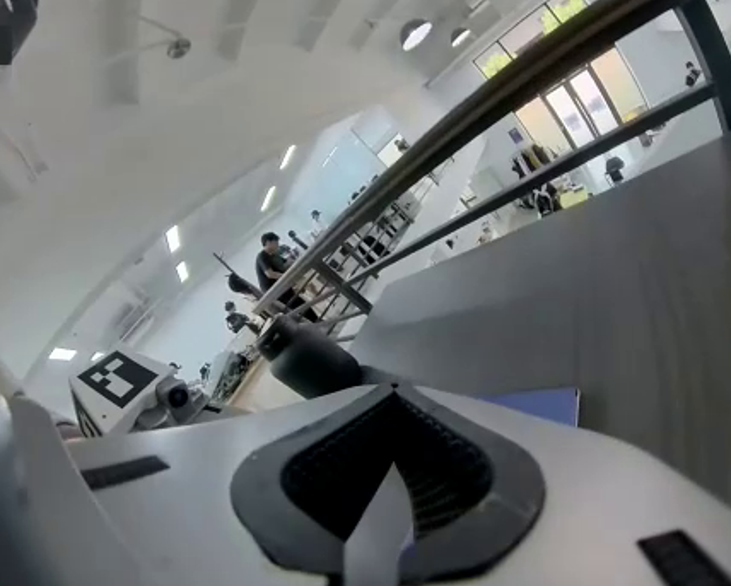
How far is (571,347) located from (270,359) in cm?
50.1

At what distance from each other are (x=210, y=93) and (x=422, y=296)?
363.2 centimetres

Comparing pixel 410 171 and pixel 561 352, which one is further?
pixel 410 171

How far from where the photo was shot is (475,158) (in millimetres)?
5018

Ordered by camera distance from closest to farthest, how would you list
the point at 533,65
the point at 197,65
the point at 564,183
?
the point at 533,65 < the point at 197,65 < the point at 564,183

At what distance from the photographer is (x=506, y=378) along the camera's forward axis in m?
0.28

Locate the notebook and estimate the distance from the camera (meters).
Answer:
(542, 405), 0.218 meters

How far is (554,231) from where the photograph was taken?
0.37m

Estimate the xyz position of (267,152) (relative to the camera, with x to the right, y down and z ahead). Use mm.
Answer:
(-1231, -1656, 2799)

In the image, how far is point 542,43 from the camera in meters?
0.26

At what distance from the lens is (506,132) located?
503.0 centimetres

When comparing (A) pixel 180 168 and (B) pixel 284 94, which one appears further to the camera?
(B) pixel 284 94

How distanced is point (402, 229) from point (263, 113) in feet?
8.97

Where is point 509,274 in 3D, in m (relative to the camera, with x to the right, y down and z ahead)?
(0.247, -0.028, 0.401)

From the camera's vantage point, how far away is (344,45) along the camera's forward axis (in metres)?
3.56

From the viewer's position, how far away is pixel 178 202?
2204 mm

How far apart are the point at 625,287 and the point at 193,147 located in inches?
133.10

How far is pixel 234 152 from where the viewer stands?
2.58 meters
